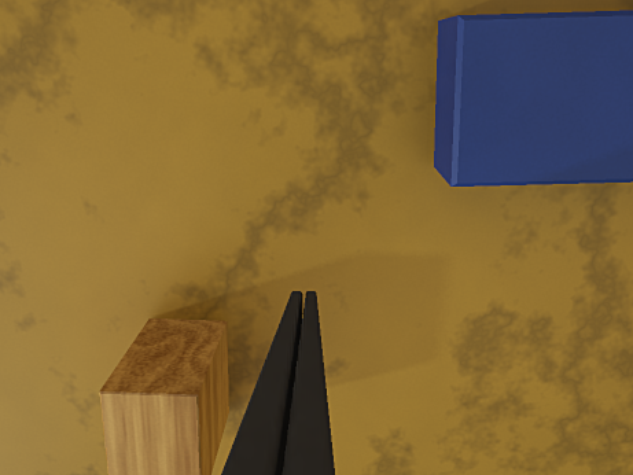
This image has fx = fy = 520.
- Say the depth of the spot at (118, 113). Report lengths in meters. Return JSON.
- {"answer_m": 0.157}
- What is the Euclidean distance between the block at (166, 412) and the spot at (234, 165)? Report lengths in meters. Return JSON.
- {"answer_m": 0.073}
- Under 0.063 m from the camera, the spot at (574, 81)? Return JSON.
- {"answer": false}
